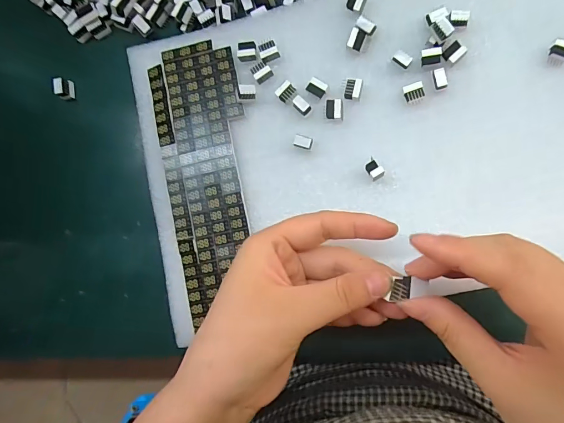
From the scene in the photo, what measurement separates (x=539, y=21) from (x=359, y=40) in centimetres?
11.4

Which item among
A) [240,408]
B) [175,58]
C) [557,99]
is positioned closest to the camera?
[240,408]

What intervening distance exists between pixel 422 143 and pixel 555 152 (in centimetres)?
8.4

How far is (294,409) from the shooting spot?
29.5 centimetres

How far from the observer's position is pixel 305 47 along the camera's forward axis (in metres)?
0.25

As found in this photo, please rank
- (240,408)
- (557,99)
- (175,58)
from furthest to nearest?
(175,58) > (557,99) > (240,408)

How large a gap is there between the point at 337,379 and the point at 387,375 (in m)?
0.04

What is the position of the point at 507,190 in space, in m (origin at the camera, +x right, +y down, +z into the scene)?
(0.144, -0.013, 0.228)

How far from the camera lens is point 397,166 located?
24.2cm

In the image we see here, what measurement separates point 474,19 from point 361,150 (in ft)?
0.36

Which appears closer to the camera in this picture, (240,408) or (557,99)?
(240,408)

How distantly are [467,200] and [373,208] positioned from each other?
0.06 m

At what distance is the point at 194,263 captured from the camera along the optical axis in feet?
0.85

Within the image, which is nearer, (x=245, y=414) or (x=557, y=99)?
(x=245, y=414)

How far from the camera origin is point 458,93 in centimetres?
23.2

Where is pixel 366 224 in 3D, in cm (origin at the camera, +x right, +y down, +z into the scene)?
(4.6, 0.7, 20.1)

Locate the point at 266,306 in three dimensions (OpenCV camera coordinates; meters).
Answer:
(-0.007, 0.045, 0.181)

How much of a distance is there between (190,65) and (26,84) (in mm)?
179

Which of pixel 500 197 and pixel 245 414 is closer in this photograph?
pixel 245 414

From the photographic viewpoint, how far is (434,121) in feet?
0.78

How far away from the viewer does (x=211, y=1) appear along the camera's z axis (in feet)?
0.90

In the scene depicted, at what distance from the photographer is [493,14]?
0.23 metres

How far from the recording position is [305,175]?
253 mm
